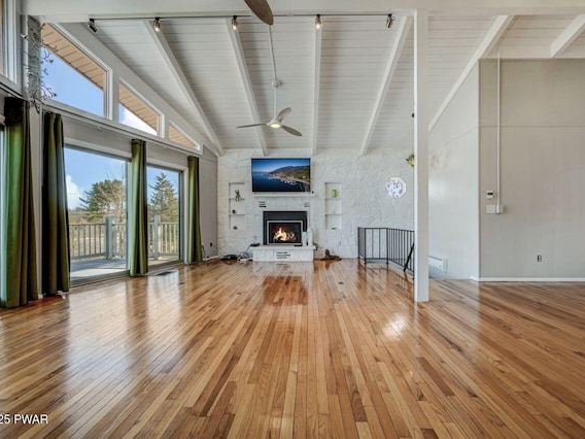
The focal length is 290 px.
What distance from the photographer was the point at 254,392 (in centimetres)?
177

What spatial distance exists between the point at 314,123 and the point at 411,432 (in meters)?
6.02

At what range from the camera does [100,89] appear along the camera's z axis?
16.0 feet

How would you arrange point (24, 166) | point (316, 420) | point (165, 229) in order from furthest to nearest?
point (165, 229), point (24, 166), point (316, 420)

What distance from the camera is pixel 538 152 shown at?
15.2 feet

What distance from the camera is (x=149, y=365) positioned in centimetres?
213

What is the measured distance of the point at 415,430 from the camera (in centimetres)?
142

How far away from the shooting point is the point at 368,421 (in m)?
1.48

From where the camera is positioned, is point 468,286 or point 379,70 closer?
point 468,286

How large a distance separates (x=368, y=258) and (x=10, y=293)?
6689mm

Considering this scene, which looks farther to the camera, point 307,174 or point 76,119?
point 307,174

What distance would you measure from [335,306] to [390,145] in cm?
575

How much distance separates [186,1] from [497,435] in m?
5.07

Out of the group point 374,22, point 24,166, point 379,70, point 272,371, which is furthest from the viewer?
point 379,70

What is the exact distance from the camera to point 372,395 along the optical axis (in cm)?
171

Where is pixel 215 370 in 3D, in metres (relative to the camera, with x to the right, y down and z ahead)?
(-0.54, 1.06, 2.04)

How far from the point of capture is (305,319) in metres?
3.04

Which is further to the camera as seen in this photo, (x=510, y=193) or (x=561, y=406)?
(x=510, y=193)

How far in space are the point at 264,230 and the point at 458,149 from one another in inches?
199

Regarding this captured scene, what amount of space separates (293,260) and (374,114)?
399cm

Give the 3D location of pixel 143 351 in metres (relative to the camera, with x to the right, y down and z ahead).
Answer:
(-1.20, 1.07, 2.35)

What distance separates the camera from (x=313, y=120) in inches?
256

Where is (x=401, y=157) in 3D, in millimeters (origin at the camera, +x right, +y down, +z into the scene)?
(3042, -1738, 7889)
